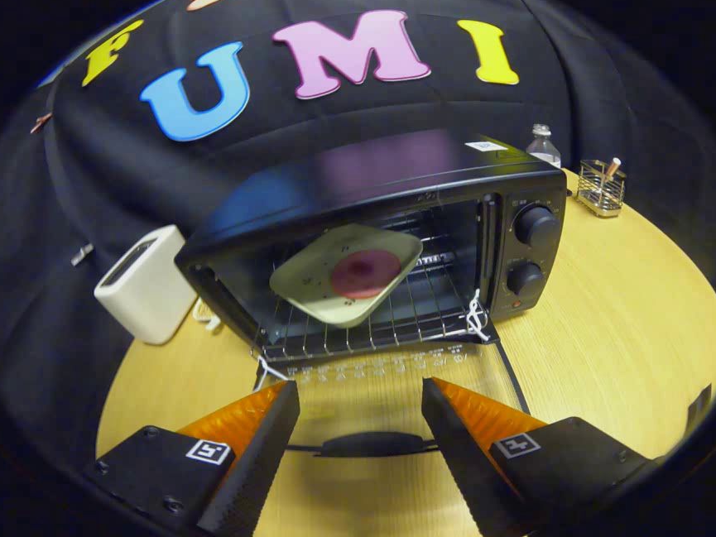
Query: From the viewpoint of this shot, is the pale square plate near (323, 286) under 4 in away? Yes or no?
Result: No
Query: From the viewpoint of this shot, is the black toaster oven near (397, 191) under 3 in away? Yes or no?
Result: No
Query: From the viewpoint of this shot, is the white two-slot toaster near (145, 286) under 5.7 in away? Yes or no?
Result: No
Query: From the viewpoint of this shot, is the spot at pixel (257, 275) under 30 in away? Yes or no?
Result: Yes
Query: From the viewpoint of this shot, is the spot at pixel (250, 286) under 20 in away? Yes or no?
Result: Yes
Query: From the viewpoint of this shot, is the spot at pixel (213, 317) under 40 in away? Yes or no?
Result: Yes
